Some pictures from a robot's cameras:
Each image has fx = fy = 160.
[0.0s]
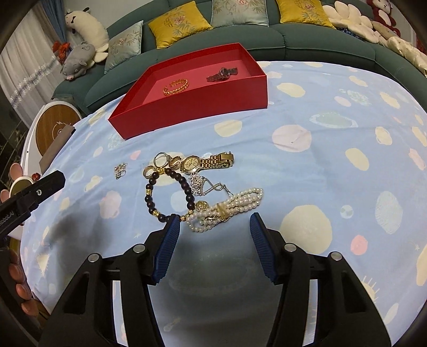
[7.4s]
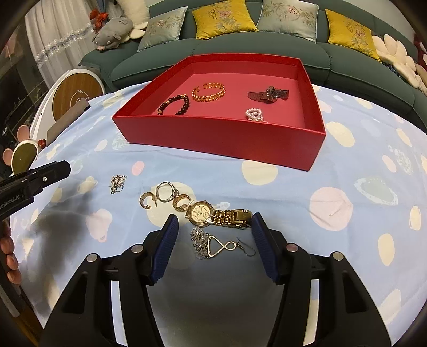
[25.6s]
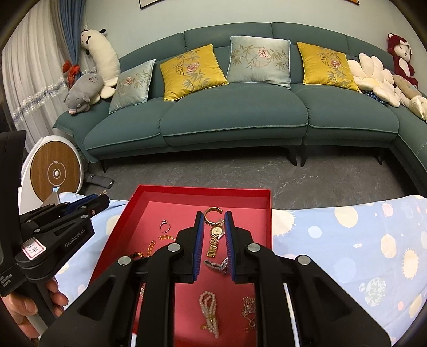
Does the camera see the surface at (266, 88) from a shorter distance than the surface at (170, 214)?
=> no
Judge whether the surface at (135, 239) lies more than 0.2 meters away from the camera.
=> yes
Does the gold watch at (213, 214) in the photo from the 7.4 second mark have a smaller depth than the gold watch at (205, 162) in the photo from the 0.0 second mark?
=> yes
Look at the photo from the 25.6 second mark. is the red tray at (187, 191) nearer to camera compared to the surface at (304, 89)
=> yes
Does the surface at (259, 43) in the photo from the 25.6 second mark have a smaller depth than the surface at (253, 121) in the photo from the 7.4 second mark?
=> no
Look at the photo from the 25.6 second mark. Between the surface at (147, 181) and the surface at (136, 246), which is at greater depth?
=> the surface at (147, 181)
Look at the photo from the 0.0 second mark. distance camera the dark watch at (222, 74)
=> 0.268 meters
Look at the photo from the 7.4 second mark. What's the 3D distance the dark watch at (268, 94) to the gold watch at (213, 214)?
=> 0.181 meters
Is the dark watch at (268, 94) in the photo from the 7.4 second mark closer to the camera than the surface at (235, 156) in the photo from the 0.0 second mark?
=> no
